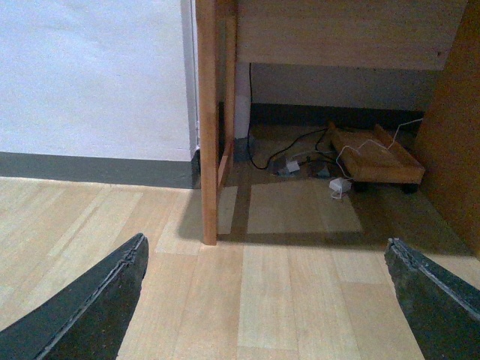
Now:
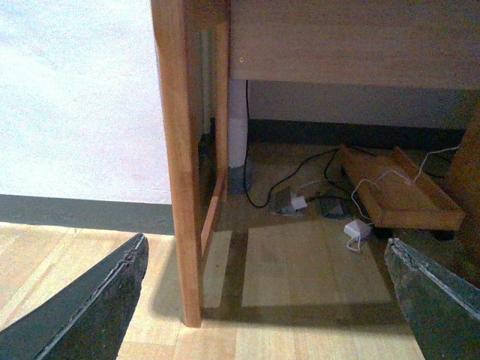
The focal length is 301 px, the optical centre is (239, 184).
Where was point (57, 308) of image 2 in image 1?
on the gripper
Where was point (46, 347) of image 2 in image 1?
on the gripper
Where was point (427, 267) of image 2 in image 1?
on the gripper
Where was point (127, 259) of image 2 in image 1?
on the gripper
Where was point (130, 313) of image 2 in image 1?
on the gripper
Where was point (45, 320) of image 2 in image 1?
on the gripper
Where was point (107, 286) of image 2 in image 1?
on the gripper
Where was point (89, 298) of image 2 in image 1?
on the gripper
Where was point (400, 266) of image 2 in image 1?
on the gripper
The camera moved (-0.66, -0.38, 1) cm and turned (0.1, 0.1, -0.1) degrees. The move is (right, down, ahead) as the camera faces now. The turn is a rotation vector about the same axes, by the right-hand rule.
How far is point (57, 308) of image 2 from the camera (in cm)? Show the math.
Match in image 1: it moves with the camera, so can't triangulate
Estimated depth ≈ 6.7 cm
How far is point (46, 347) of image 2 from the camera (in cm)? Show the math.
Match in image 1: it moves with the camera, so can't triangulate
Estimated depth ≈ 5.7 cm
